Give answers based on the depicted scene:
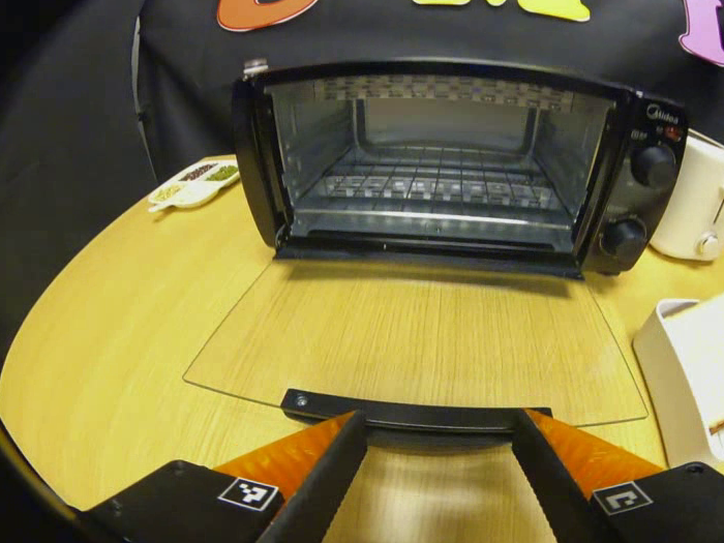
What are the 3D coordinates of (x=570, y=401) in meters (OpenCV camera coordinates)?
(0.120, 0.091, 0.155)

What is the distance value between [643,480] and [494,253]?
0.212m

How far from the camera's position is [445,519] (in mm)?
118

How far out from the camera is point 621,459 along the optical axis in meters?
0.066

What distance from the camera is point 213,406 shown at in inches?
7.57

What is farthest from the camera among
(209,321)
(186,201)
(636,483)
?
(186,201)

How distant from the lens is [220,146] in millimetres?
672

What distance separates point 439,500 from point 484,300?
0.164 m

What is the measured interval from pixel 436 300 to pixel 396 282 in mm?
38

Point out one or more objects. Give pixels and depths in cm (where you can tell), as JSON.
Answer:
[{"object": "door handle", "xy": [411, 412], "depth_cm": 14.5}, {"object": "white holder", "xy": [671, 387], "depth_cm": 11.1}, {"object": "glass door", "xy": [411, 339]}, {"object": "wooden table", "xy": [102, 334]}, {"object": "electric oven", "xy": [454, 169]}]

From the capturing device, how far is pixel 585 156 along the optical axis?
189 mm

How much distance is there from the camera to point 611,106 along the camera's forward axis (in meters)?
0.138

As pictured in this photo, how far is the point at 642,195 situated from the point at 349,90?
8.65 inches

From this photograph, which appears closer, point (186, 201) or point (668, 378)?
point (668, 378)

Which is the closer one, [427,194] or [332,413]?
[332,413]

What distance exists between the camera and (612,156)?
157 millimetres

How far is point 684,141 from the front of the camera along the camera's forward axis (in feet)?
0.401

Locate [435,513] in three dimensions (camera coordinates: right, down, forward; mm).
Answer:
(26, 139, 122)
